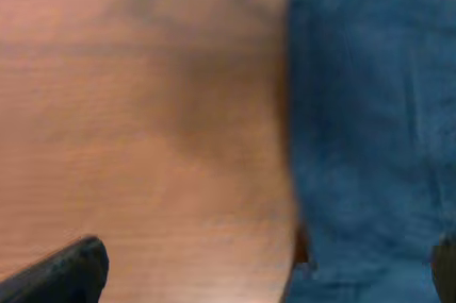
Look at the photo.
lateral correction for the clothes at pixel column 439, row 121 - 0.133 m right
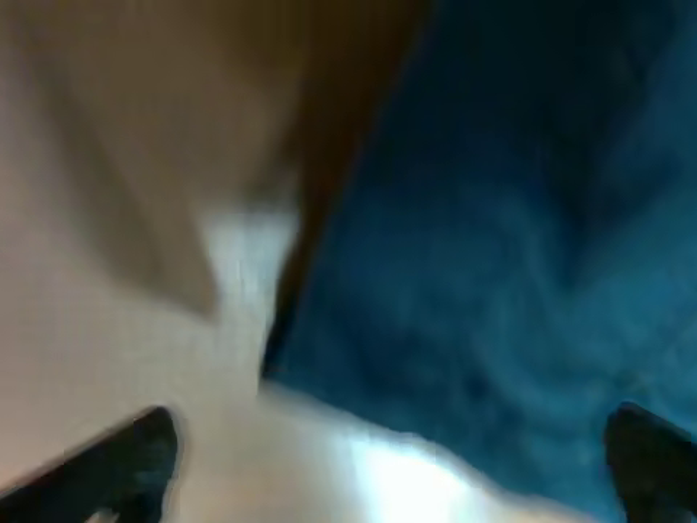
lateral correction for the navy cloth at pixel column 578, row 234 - 0.046 m right
